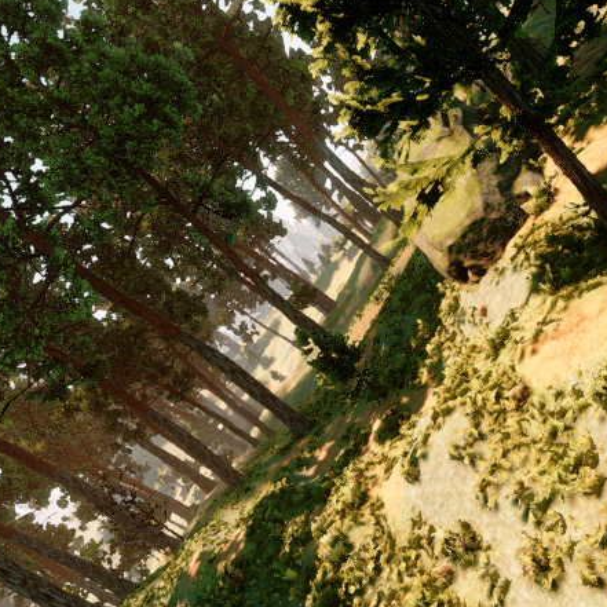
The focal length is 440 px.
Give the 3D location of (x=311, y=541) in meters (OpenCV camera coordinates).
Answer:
(0.23, 6.00, 10.58)

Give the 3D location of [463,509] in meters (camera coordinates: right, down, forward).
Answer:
(2.76, 3.56, 7.00)

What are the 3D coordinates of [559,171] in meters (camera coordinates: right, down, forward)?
(5.78, -2.95, 9.59)

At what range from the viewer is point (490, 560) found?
6.08 metres

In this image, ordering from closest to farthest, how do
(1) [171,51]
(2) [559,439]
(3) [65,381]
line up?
(2) [559,439] → (3) [65,381] → (1) [171,51]

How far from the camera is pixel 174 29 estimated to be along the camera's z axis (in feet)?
126

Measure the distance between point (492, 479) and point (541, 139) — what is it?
521 cm

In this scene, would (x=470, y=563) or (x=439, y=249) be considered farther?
(x=439, y=249)

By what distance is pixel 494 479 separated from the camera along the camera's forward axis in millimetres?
6194

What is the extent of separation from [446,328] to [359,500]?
5341mm

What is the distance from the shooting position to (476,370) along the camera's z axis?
7958 mm

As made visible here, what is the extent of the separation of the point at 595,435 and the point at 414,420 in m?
6.59

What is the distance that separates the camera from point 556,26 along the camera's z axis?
565 centimetres

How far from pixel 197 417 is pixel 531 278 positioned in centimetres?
7125

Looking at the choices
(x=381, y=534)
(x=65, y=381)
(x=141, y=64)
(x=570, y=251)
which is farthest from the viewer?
(x=65, y=381)

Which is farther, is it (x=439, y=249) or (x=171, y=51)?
(x=171, y=51)

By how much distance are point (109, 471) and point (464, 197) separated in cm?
5755

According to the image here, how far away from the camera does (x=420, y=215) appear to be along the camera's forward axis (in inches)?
294

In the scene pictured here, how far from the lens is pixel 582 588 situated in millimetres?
4406

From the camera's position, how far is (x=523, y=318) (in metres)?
7.45

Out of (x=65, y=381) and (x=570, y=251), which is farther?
(x=65, y=381)

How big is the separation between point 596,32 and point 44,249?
20215 millimetres

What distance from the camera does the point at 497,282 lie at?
9952mm
